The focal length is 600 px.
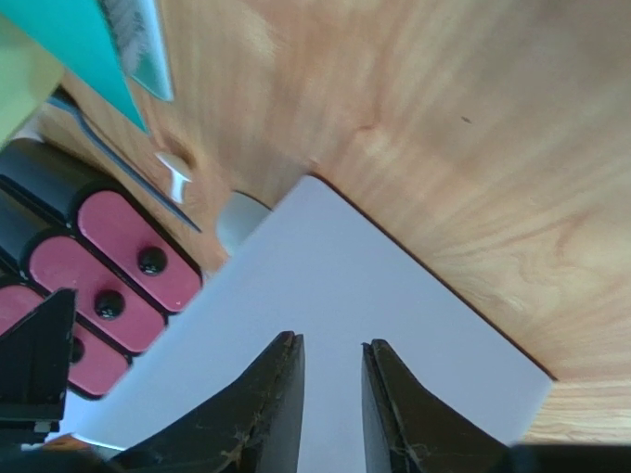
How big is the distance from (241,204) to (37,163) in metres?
0.370

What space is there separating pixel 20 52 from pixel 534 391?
306 millimetres

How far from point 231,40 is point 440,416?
0.159 m

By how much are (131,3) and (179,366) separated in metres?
0.134

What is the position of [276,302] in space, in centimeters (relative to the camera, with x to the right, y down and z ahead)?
(-1.5, 2.6, 23.5)

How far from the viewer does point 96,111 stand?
415mm

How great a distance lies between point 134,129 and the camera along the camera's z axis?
0.386m

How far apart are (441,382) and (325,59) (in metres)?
0.137

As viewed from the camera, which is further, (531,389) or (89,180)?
(89,180)

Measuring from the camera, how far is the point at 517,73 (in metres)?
0.133

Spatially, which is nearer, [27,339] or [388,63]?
[388,63]

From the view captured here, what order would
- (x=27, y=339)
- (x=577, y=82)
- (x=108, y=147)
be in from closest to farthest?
(x=577, y=82) → (x=27, y=339) → (x=108, y=147)

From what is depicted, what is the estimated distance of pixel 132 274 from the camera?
609 mm

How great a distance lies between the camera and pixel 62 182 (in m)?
0.576

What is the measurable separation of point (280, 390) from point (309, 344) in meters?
0.133

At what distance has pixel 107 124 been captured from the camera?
42.5 cm

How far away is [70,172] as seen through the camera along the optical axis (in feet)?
1.916

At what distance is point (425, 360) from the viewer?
242 mm

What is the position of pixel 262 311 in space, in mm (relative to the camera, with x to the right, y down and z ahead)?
(-20, 29, 233)

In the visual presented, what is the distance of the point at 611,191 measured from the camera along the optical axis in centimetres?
14.1

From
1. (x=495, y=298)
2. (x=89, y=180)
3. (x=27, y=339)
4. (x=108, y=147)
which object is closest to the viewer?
(x=495, y=298)

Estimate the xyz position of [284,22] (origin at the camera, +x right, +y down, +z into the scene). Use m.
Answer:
(-0.009, -0.062, 0.178)
